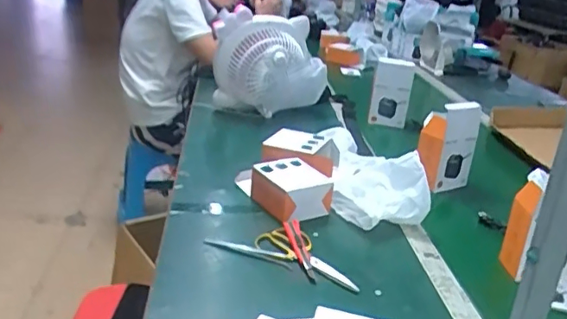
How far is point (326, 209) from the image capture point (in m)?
0.920

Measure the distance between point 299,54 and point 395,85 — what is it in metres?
0.255

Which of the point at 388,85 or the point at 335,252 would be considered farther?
the point at 388,85

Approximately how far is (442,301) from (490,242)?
0.266 metres

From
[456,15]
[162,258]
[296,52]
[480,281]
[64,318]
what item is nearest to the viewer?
[162,258]

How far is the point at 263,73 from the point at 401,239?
0.514 meters

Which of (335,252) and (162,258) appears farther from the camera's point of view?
(335,252)

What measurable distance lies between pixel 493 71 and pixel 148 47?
3.908 ft

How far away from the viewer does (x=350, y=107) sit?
1.443 m

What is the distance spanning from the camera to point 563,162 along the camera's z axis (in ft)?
1.711

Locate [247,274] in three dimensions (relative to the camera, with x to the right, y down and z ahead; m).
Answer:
(-0.048, 0.154, 0.741)

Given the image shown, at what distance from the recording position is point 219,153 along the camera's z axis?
45.09 inches

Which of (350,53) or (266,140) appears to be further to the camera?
(350,53)

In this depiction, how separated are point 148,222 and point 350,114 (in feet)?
2.142

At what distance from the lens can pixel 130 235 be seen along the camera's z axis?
162.4 cm

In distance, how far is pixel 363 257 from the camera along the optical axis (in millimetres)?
852

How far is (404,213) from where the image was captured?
88.4cm

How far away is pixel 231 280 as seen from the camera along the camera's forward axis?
73.3cm

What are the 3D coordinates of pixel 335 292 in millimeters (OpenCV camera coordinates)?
(69, 176, 733)

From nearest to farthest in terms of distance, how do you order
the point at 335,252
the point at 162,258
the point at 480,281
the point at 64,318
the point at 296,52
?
the point at 162,258, the point at 335,252, the point at 480,281, the point at 296,52, the point at 64,318

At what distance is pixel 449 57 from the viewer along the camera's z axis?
6.331 feet

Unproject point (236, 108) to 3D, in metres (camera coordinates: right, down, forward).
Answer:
(-0.110, -0.119, 1.281)

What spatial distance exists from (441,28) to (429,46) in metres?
0.095
